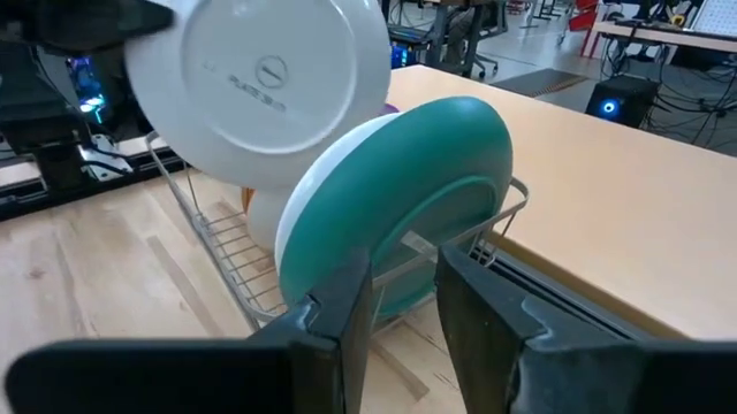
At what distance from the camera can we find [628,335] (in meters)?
0.413

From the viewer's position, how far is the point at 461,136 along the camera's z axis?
0.260 m

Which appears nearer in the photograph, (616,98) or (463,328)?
(463,328)

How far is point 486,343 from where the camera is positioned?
7.2 cm

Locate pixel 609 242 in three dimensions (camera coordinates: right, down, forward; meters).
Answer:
(0.371, 0.056, 0.567)

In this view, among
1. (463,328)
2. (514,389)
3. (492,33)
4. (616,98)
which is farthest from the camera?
(492,33)

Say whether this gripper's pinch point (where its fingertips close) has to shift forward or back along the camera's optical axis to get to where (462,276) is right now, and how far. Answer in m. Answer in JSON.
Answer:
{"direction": "back", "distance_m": 0.023}

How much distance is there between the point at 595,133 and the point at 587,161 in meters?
0.187

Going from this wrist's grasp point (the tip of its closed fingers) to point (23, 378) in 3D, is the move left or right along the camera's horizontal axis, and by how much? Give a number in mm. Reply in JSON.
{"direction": "left", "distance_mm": 42}

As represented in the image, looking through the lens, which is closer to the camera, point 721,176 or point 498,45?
point 721,176

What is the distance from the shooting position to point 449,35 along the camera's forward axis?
123.78 inches

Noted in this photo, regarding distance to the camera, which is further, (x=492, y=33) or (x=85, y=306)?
(x=492, y=33)

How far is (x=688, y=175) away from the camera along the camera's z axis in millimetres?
772

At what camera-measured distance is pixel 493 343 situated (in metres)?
0.069

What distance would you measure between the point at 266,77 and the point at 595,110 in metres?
2.491

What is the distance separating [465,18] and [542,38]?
268.7cm

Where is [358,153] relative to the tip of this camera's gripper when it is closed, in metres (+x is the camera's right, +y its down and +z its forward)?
(-0.017, -0.052, 0.131)

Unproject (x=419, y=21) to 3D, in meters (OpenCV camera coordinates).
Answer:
(0.432, -1.542, 3.093)

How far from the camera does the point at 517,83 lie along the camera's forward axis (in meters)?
3.667

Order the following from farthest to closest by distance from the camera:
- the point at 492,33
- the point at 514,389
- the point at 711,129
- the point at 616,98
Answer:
the point at 492,33 > the point at 711,129 > the point at 616,98 > the point at 514,389

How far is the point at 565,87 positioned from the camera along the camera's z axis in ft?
11.907

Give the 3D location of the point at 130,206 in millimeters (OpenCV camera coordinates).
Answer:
(-362, 1, 564)

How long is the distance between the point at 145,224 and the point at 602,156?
35.36 inches

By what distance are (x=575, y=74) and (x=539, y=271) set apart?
174.53 inches

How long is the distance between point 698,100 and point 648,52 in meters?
0.495

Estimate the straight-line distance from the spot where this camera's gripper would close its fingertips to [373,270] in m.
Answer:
0.167

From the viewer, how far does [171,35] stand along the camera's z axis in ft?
0.894
